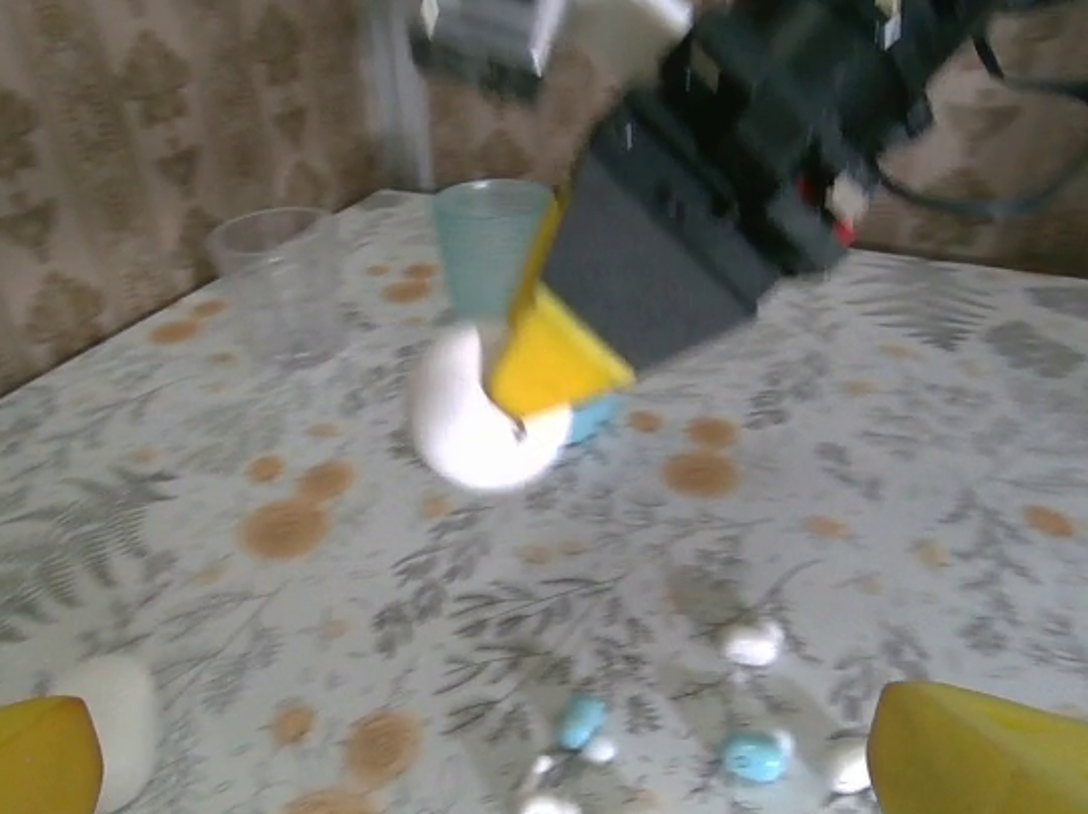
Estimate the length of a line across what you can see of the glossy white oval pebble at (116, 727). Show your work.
Physical size ≈ 5.5 cm
Endpoints: (91, 660), (140, 791)
Apparent size = √((140 − 91)² + (791 − 660)²) = 140 px
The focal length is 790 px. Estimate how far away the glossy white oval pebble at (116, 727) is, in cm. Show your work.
Depth = focal length × physical size ÷ apparent size = 790 × 5.5 ÷ 140 = 31.0 cm
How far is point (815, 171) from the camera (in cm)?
18.1
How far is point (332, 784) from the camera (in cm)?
28.6
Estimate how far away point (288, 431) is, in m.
0.480
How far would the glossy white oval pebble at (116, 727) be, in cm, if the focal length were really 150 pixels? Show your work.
Depth = focal length × physical size ÷ apparent size = 150 × 5.5 ÷ 140 = 5.9 cm
